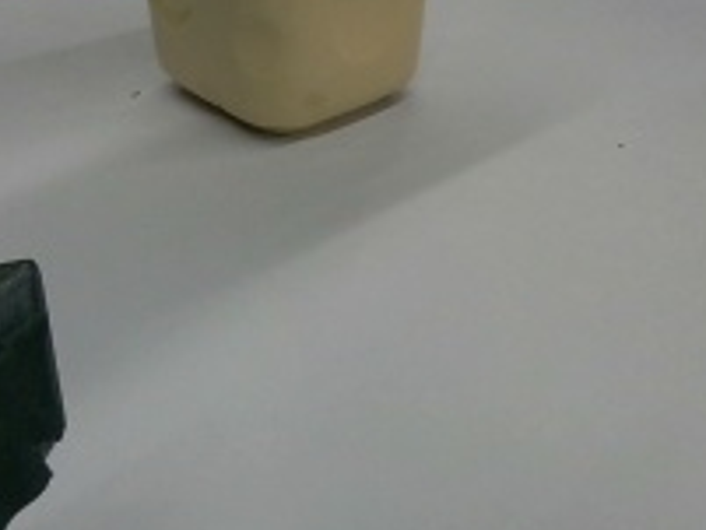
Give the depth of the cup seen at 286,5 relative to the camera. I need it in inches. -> 9.6in.
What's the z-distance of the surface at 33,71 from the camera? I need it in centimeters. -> 32.0cm.
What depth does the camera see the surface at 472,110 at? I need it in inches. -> 12.0in.
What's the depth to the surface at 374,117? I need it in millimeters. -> 296mm.
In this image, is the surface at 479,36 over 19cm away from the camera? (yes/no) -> Yes.
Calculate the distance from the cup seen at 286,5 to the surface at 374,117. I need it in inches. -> 2.5in.
